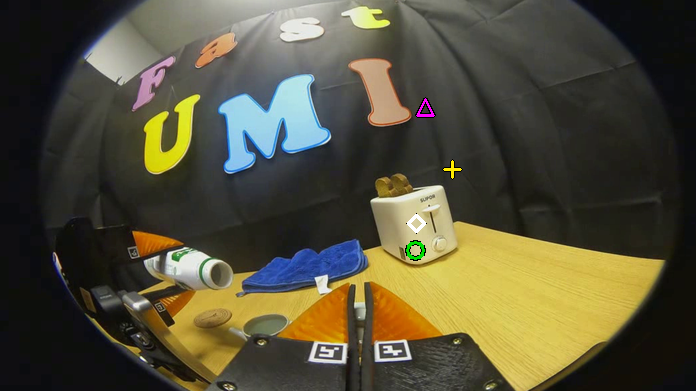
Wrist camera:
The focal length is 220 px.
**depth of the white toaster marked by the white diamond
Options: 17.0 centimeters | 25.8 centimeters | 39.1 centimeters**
39.1 centimeters

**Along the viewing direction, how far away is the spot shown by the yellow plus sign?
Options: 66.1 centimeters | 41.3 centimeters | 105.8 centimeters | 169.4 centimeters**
66.1 centimeters

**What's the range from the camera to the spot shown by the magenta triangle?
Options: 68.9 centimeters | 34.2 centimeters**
68.9 centimeters

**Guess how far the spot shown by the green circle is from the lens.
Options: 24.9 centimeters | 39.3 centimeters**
39.3 centimeters

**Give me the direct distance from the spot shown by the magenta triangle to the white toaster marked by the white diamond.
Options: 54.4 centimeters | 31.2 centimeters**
54.4 centimeters

